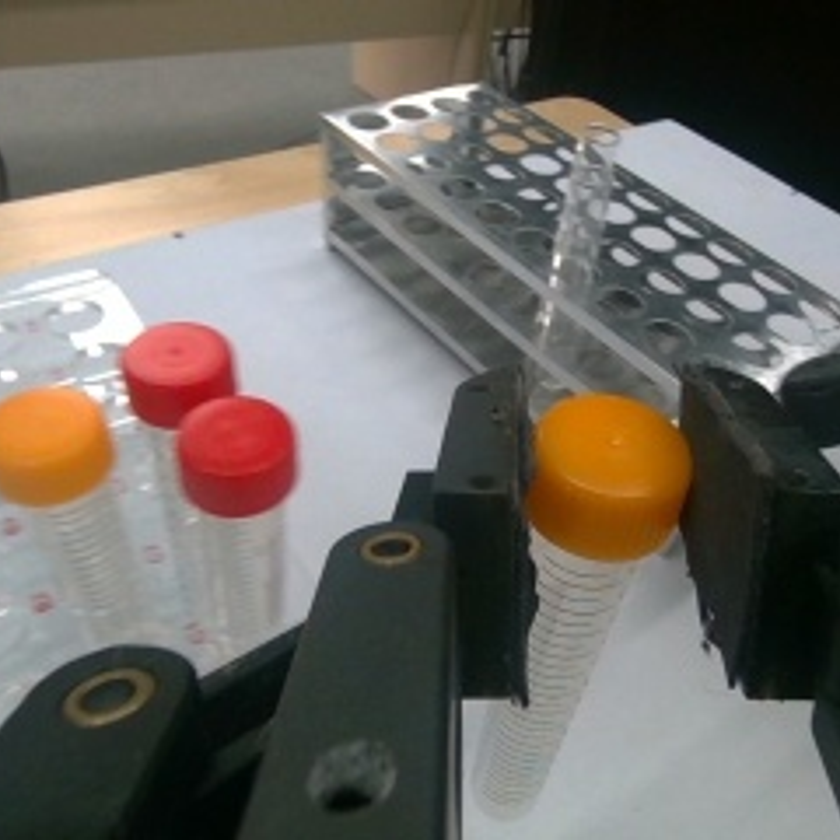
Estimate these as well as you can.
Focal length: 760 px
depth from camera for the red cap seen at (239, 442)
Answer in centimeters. About 13 cm.
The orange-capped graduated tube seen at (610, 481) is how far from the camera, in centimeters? 9 cm from the camera.
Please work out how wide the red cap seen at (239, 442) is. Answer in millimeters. My estimate is 19 mm.
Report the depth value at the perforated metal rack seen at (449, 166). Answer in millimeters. Maybe 335 mm.
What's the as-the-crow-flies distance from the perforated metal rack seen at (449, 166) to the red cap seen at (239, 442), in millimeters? They're about 234 mm apart.
